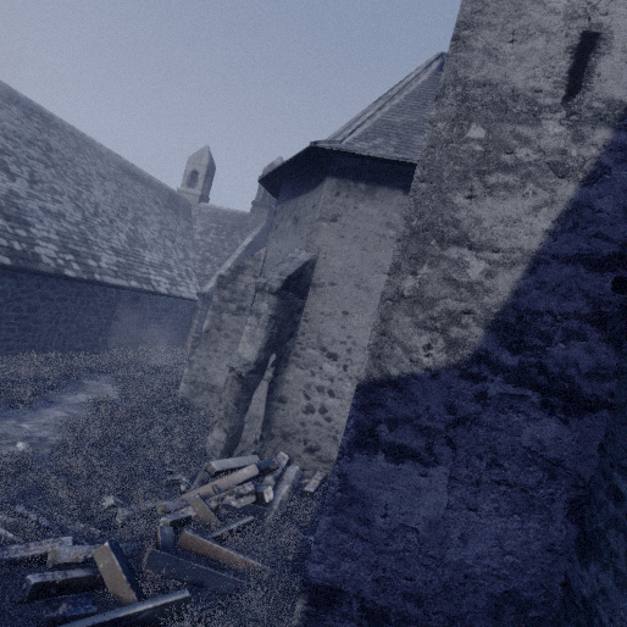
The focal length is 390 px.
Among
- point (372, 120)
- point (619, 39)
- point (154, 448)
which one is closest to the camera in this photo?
point (619, 39)

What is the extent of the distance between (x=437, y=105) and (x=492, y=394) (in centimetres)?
324

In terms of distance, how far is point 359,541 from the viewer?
4.21m

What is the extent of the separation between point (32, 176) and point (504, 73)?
48.9ft

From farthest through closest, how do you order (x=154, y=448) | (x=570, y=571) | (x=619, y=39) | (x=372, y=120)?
(x=372, y=120) → (x=154, y=448) → (x=619, y=39) → (x=570, y=571)

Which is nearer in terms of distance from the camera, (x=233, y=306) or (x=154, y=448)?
(x=154, y=448)

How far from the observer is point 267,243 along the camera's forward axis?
11805 millimetres

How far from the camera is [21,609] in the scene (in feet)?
12.4

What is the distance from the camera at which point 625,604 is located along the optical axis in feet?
9.55

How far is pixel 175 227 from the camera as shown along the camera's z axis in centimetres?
2227

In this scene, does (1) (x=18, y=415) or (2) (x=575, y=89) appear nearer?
(2) (x=575, y=89)

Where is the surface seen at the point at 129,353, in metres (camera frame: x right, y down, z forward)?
(-7.07, 1.53, 15.07)

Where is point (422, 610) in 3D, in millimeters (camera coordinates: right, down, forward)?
(1128, 3068, 4015)

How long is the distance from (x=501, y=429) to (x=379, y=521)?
5.29ft

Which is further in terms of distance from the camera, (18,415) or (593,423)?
(18,415)

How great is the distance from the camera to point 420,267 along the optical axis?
4295 mm

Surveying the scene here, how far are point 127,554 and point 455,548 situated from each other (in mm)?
3827

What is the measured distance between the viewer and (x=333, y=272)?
8.80 meters

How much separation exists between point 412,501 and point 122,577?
3.18 meters

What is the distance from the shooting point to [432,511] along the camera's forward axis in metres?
4.07

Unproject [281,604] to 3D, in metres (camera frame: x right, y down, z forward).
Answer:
(-0.39, 3.48, 4.66)

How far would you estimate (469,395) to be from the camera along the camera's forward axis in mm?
4081

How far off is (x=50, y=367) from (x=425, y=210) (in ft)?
34.9
